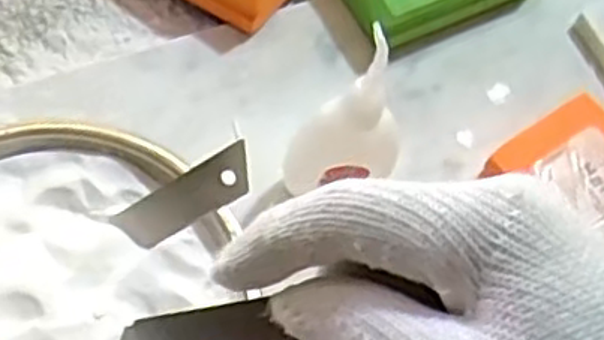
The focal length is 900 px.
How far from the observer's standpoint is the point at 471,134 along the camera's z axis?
0.431 metres

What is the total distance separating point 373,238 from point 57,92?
0.703ft

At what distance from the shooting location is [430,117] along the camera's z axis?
435 mm

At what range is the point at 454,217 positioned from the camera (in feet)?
0.803

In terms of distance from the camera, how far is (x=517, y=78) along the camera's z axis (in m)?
0.452

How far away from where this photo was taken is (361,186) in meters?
0.259

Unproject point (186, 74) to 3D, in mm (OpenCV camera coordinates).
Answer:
(-55, -45, 424)

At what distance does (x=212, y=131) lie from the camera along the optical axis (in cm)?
40.8

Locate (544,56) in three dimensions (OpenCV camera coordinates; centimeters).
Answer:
(11.8, -5.6, 46.0)

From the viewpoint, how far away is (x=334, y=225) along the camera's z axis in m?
0.256

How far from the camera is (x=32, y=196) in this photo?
0.332m

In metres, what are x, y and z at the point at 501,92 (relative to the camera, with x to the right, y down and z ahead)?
(0.094, -0.037, 0.448)

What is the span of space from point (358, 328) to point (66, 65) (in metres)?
0.231

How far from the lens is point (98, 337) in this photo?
313mm

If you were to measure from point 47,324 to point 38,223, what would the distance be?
0.041 m
